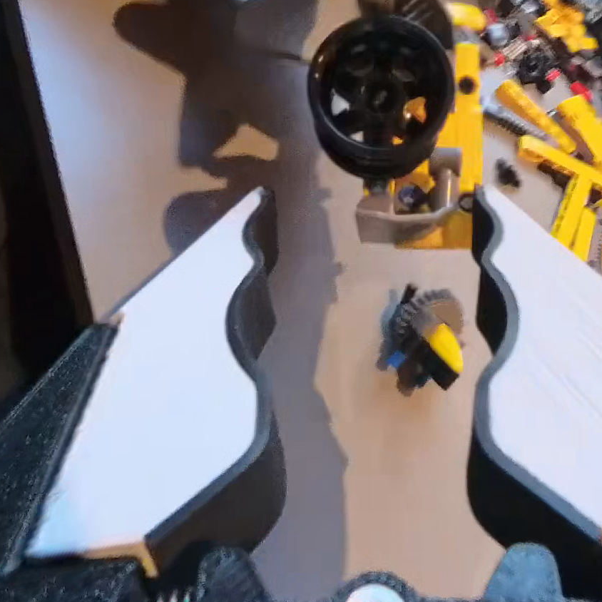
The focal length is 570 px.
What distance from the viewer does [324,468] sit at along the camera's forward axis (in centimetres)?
19.6

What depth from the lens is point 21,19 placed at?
0.671 feet

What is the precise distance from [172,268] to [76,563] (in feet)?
0.18

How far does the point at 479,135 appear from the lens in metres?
0.14

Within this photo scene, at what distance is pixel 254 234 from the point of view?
4.69 inches

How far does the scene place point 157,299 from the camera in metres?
0.10

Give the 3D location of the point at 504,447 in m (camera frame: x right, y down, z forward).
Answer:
(0.026, 0.018, 0.071)

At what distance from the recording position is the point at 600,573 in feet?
0.20

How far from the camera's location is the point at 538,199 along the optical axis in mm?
284

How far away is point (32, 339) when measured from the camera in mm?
331

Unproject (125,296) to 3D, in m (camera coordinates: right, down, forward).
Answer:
(-0.052, -0.003, 0.189)

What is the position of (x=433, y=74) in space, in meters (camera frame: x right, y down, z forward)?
(0.029, -0.049, 0.115)

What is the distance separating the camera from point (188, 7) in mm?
232
